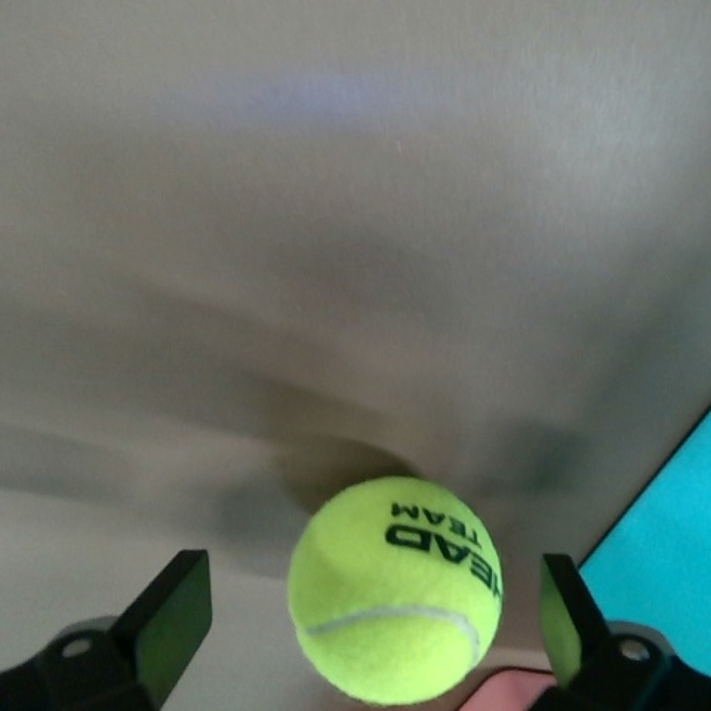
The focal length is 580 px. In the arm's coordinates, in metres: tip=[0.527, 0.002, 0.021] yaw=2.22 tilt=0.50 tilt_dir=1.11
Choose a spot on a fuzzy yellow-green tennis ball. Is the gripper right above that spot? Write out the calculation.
Fuzzy yellow-green tennis ball: pixel (396, 588)
Going straight down, the gripper lands at: (380, 566)
Gap right in the image ≈ 0.000 m
Gap up in the image ≈ 0.024 m, ignoring height (the point only appears below the landing spot because of the viewpoint)
Image right, in the arm's axes = (cos(yaw), sin(yaw)) = (cos(2.22), sin(2.22)) = (-0.605, 0.797)
Image up, in the arm's axes = (-sin(yaw), cos(yaw)) = (-0.797, -0.605)
Move = gap right × image right + gap up × image up = 0.000 × (-0.605, 0.797) + 0.024 × (-0.797, -0.605) = (-0.019, -0.015) m
New position = tip + move = (0.527, 0.002) + (-0.019, -0.015) = (0.508, -0.013) m
Distance to move = √((-0.019)² + (-0.015)²) = 0.024 m
Lined up (within 0.02 m)? 0.024 ≥ 0.02, so no
